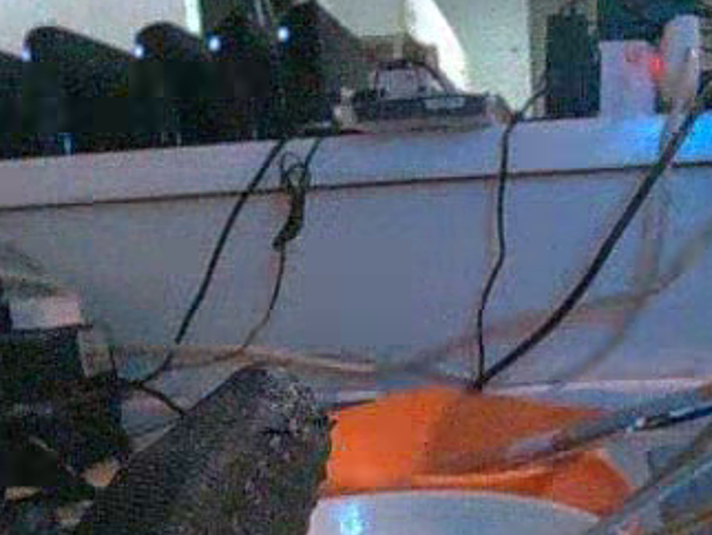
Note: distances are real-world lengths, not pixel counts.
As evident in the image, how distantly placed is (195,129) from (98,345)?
20.5cm

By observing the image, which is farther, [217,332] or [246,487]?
[217,332]

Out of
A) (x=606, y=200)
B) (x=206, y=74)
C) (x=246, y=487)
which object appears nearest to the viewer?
(x=246, y=487)

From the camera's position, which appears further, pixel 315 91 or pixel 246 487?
pixel 315 91

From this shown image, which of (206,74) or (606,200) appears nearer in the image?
(606,200)

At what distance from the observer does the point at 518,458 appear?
44.4 centimetres

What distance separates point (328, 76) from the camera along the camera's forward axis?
0.72m

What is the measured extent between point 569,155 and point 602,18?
13.2 cm

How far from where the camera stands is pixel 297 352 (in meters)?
0.71

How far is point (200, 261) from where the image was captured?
0.73 metres

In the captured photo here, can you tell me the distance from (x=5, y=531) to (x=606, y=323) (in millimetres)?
417

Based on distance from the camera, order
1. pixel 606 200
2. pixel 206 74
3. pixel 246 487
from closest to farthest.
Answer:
1. pixel 246 487
2. pixel 606 200
3. pixel 206 74

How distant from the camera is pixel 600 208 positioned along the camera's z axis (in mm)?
642

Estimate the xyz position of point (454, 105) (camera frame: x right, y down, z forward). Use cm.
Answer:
(6.9, -11.1, 62.8)

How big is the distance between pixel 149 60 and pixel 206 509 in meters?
0.76

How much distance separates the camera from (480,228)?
66.6 centimetres

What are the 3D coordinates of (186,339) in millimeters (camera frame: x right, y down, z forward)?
(-132, 59, 734)

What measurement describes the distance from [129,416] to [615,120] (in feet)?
1.43

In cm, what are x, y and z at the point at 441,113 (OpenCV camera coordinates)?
(6.0, -10.5, 63.3)

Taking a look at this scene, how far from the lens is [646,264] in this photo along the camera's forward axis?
0.64 metres

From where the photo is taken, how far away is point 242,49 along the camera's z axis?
774mm

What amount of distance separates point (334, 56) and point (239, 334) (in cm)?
23.9

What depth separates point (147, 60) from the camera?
2.593 ft
